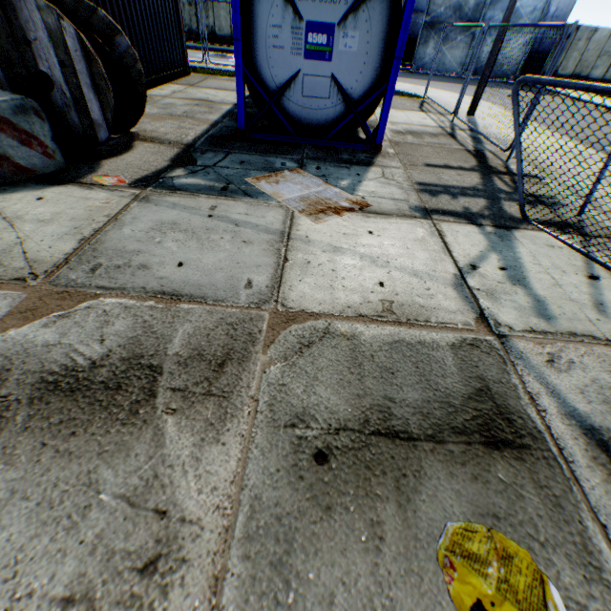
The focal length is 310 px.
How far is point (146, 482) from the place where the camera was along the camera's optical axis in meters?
1.57

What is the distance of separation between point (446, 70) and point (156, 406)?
3126 cm

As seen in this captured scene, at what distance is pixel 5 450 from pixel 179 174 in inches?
158

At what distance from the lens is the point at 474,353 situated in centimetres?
242

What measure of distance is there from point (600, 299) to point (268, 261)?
340 cm

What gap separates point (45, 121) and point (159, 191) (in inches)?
65.0

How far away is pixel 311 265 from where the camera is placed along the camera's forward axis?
3.11m

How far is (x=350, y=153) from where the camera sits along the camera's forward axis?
19.9 ft

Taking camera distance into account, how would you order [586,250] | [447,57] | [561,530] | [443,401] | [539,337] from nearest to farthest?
[561,530], [443,401], [539,337], [586,250], [447,57]

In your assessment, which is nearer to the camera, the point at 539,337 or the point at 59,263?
the point at 539,337

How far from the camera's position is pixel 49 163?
414cm

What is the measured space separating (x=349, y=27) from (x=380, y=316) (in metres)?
5.33

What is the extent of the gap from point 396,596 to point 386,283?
7.46ft

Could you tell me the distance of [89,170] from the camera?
4379 mm

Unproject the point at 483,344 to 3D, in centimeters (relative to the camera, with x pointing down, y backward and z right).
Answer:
(32, -250, 146)

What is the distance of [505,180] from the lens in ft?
18.4

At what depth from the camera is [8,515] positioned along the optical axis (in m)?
1.43

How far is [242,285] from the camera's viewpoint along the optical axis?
9.14 feet

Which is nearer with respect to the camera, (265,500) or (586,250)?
(265,500)

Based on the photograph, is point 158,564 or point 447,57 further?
point 447,57

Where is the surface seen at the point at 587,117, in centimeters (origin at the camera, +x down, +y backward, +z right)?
(-841, -1370, 1265)

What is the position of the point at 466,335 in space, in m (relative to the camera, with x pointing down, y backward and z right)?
(0.25, -2.56, 1.35)

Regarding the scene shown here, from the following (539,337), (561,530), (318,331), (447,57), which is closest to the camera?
(561,530)
